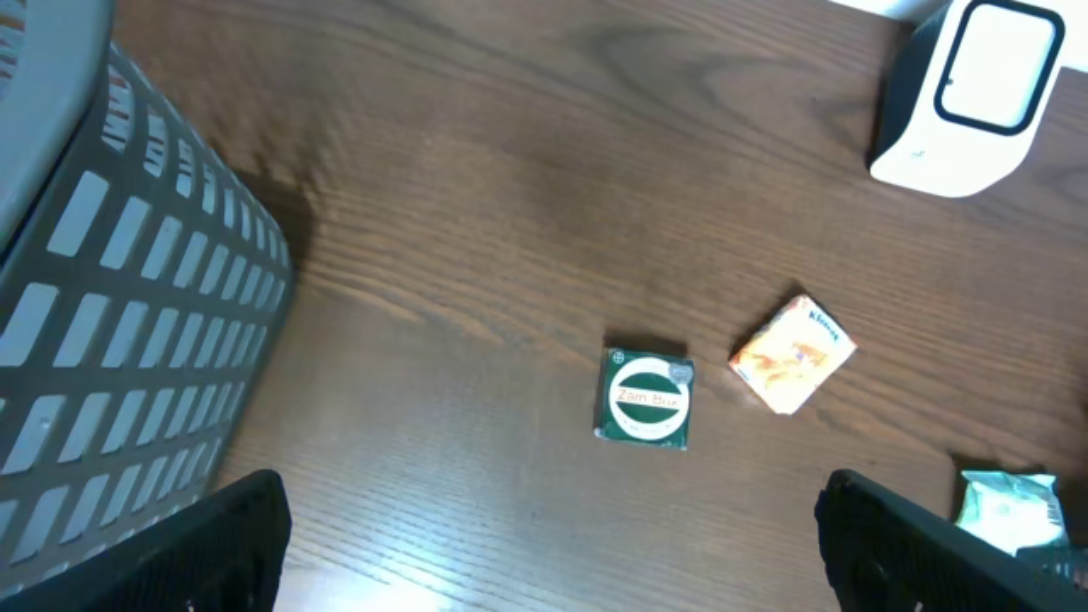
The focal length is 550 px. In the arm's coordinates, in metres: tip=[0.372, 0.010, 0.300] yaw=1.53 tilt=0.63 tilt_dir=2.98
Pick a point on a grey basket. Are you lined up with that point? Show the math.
Grey basket: pixel (145, 264)
Spot straight below the gripper: (507, 425)
Error right in the picture ~ -0.141 m
Error up in the picture ~ 0.066 m
Picture right, in the arm's axes = (cos(yaw), sin(yaw)) = (cos(1.53), sin(1.53)) = (0.041, 0.999)
Picture up, in the arm's axes = (-sin(yaw), cos(yaw)) = (-0.999, 0.041)
Move = error right * picture right + error up * picture up = -0.141 * (0.041, 0.999) + 0.066 * (-0.999, 0.041) = (-0.072, -0.138) m
New position = tip + move = (0.372, 0.010) + (-0.072, -0.138) = (0.300, -0.128) m
Length of the move = sqrt((-0.072)**2 + (-0.138)**2) = 0.156 m
Lined up (within 0.02 m)? 0.156 >= 0.02, so no
